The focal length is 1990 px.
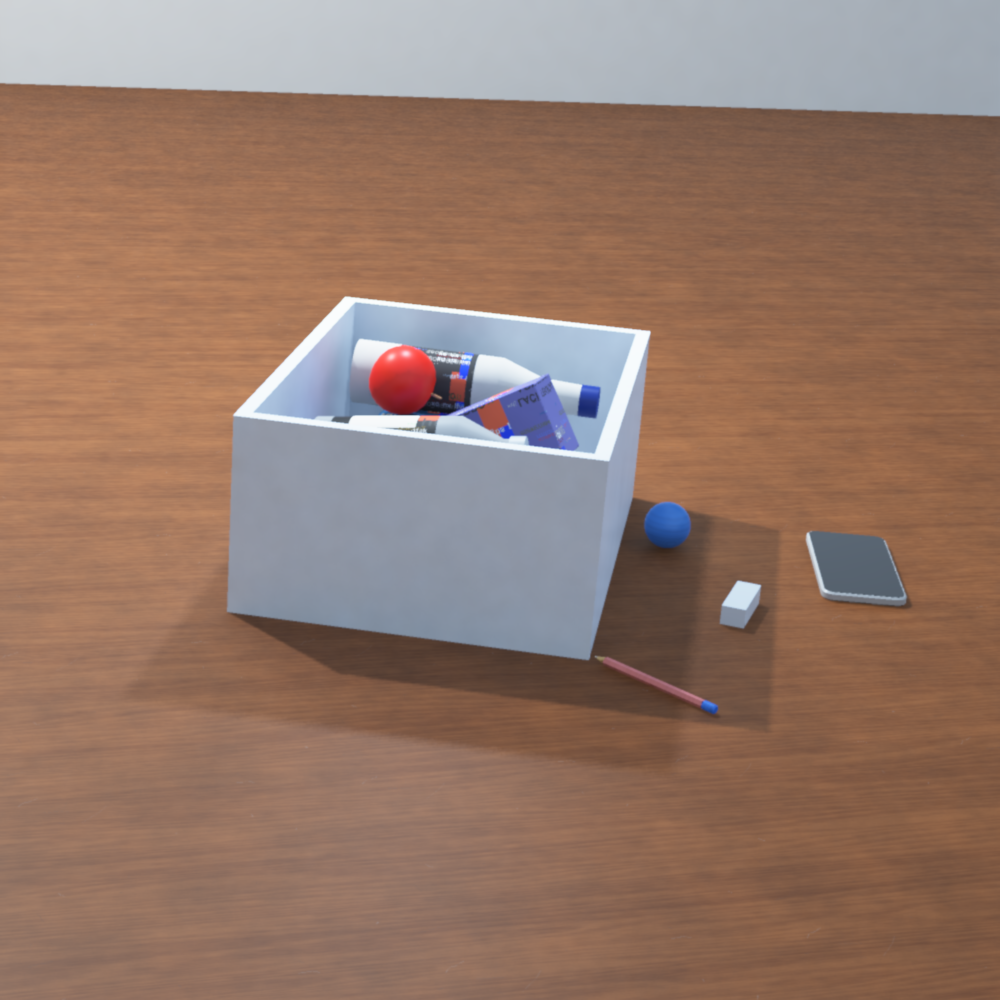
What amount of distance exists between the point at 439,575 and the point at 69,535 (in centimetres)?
37.5

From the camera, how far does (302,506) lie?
159.7cm

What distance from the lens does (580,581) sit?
1.582m

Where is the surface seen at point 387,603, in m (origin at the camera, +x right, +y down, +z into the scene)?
(-0.091, 0.084, 1.614)

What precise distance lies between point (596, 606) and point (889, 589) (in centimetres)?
31.2

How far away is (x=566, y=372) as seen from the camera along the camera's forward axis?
1931 mm

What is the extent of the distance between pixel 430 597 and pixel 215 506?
340 millimetres

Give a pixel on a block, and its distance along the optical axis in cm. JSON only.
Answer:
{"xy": [740, 604], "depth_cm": 169.3}

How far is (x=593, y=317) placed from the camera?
2624 millimetres

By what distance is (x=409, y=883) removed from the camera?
1.263m

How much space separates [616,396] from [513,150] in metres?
2.107

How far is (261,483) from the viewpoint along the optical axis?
1.595m

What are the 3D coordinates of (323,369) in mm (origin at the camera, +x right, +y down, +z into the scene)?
(-162, -120, 1835)

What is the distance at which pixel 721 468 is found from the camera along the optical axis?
208.1 centimetres

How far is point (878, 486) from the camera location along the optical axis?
206.5 cm

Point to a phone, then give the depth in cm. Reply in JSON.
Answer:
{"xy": [855, 569], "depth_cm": 181.5}

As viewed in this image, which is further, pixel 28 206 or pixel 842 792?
pixel 28 206

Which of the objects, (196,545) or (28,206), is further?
(28,206)

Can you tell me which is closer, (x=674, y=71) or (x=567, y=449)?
(x=567, y=449)
